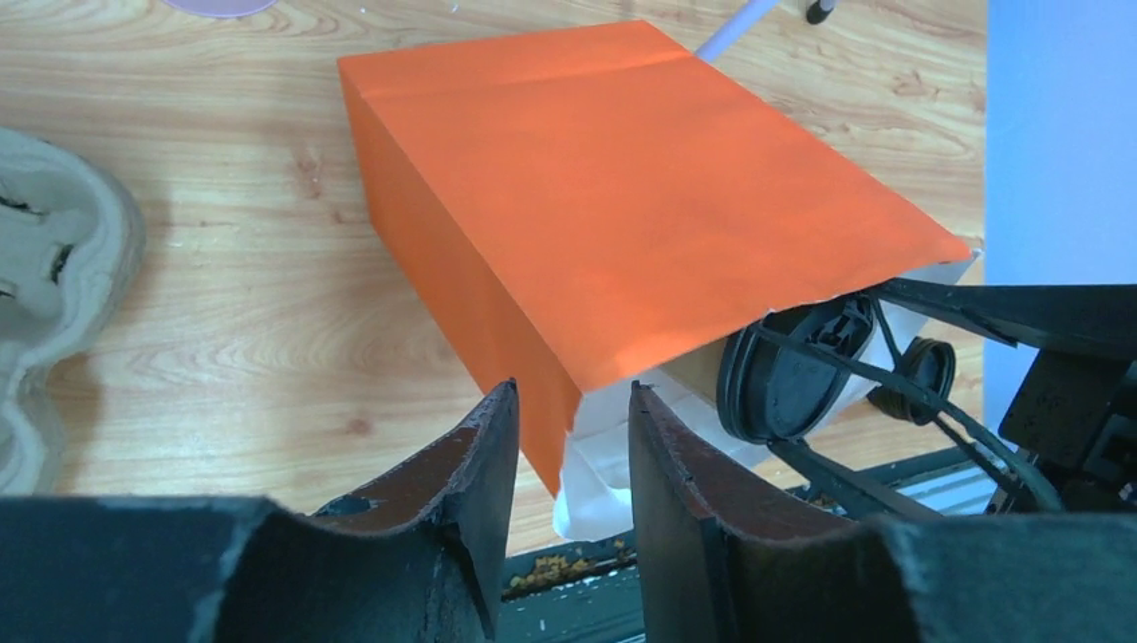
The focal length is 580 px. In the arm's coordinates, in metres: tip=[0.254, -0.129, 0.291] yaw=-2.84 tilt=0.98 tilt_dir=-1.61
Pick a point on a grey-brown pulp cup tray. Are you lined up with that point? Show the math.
Grey-brown pulp cup tray: at (73, 233)
Spot straight below the gripper: (390, 353)
Gap right in the image: about -0.164 m
Gap up in the image: about 0.062 m
Image right, in the arm's axes = (cos(yaw), sin(yaw)) = (cos(-2.84), sin(-2.84)) = (-0.955, -0.297)
Image up, in the arm's axes = (-sin(yaw), cos(yaw)) = (0.297, -0.955)
Move = gap right * image right + gap up * image up = -0.164 * (-0.955, -0.297) + 0.062 * (0.297, -0.955) = (0.175, -0.011) m
Goal = tip + move = (0.254, -0.129) + (0.175, -0.011) = (0.429, -0.140) m
Length of the move = sqrt(0.175^2 + (-0.011)^2) = 0.175 m
Lined up (within 0.02 m)? 0.175 >= 0.02, so no
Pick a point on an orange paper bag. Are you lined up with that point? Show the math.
Orange paper bag: at (613, 210)
Spot straight below the gripper: (390, 353)
Gap right in the image: about 0.051 m
Gap up in the image: about 0.065 m
Image right, in the arm's axes = (cos(yaw), sin(yaw)) = (cos(-2.84), sin(-2.84)) = (-0.955, -0.297)
Image up, in the arm's axes = (-sin(yaw), cos(yaw)) = (0.297, -0.955)
Move = gap right * image right + gap up * image up = 0.051 * (-0.955, -0.297) + 0.065 * (0.297, -0.955) = (-0.029, -0.077) m
Goal = tip + move = (0.254, -0.129) + (-0.029, -0.077) = (0.225, -0.206) m
Length of the move = sqrt((-0.029)^2 + (-0.077)^2) = 0.082 m
Lined up (within 0.02 m)? 0.082 >= 0.02, so no
